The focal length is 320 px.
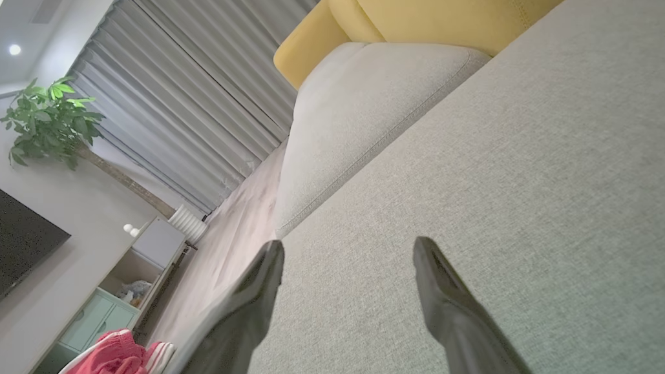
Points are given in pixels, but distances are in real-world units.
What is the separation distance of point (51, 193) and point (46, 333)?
4.234 ft

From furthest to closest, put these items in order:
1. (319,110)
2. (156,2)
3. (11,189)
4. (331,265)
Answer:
(156,2) > (11,189) > (319,110) > (331,265)

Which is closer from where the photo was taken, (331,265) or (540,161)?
(540,161)

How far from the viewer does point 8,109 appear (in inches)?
110.20

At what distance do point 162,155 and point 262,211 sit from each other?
7.277 ft

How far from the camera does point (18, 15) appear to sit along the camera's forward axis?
2.795 meters

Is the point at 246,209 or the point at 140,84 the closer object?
the point at 246,209

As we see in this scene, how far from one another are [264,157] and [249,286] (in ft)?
13.088

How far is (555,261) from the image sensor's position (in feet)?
0.526

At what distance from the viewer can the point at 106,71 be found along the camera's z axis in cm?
352.4

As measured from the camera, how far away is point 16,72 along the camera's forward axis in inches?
125.08

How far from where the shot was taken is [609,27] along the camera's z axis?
0.269 metres

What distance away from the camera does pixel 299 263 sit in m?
0.363

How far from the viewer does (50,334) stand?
2040 mm

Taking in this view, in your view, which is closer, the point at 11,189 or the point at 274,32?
the point at 11,189

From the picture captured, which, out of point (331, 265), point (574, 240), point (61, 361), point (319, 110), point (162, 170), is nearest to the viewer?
point (574, 240)

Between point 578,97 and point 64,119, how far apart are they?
368.2cm

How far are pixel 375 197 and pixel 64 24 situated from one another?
4.244 meters

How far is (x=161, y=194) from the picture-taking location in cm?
378.8

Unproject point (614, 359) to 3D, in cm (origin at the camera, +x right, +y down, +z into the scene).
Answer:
(11.7, 7.1, 11.7)

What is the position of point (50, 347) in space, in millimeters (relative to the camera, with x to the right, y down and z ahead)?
(-1637, 922, 1748)

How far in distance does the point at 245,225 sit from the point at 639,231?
95.79 inches

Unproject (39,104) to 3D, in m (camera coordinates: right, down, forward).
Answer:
(-2.536, -0.711, 2.852)
